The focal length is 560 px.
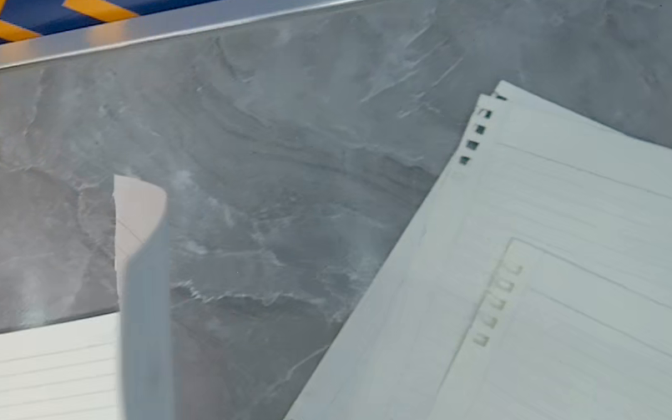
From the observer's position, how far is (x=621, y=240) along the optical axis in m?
0.319

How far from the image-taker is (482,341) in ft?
0.986

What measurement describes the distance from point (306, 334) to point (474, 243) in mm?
97

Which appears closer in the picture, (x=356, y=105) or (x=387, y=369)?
(x=387, y=369)

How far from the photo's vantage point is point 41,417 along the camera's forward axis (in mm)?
282

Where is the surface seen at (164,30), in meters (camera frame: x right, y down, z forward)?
(-0.123, -0.120, 0.388)

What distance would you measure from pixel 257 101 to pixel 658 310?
225mm

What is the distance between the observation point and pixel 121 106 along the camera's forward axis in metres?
0.358

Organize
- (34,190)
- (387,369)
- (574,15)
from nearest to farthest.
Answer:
(387,369)
(34,190)
(574,15)

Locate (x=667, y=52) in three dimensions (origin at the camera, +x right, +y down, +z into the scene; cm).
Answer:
(16.8, -7.8, 36.4)

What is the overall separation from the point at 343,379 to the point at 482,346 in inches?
2.64

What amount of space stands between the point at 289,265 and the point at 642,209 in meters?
0.171

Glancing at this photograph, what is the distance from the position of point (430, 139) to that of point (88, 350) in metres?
0.226

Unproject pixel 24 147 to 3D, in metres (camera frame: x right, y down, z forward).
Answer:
(-0.213, -0.041, 0.347)

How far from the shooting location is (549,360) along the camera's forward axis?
297mm

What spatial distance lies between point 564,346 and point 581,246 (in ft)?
0.159

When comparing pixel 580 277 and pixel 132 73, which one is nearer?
pixel 580 277

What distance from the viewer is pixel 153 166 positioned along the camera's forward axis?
341 mm

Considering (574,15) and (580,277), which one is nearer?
(580,277)

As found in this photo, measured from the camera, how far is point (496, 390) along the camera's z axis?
0.959ft

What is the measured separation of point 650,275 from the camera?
0.313 m

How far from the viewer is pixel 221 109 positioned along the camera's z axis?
0.356m

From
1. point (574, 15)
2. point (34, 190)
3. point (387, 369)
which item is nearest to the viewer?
point (387, 369)
